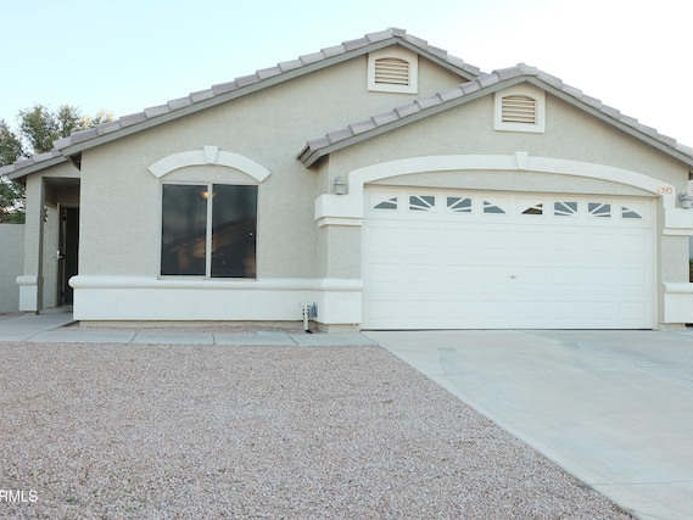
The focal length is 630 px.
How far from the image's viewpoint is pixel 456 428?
17.9 feet

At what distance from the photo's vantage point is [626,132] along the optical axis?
37.0ft

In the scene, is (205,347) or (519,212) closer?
(205,347)

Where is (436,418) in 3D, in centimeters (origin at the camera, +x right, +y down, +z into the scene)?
(82, 144, 574)

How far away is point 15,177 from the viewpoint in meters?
13.8

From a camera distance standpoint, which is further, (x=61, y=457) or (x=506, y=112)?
(x=506, y=112)

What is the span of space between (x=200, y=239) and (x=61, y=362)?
4.01 m

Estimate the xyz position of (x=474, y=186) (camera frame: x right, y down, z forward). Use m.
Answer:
(2.24, -1.28, 11.03)

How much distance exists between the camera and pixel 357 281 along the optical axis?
10.5 m

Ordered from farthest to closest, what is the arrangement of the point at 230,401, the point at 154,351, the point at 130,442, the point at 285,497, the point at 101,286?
the point at 101,286 → the point at 154,351 → the point at 230,401 → the point at 130,442 → the point at 285,497

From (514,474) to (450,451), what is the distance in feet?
1.90

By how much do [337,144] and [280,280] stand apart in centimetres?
270

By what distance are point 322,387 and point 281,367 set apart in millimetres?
1106

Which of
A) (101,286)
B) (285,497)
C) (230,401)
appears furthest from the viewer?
(101,286)

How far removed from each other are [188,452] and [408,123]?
7423mm

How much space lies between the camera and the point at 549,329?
11.4 m

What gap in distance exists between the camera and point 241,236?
11293mm

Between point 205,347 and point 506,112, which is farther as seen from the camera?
point 506,112

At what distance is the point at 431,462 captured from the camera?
4.61 meters

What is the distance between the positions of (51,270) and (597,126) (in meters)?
13.1

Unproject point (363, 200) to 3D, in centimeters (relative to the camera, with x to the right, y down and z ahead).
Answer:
(29, -102, 1073)

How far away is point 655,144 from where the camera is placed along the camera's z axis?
446 inches

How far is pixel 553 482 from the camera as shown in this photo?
168 inches
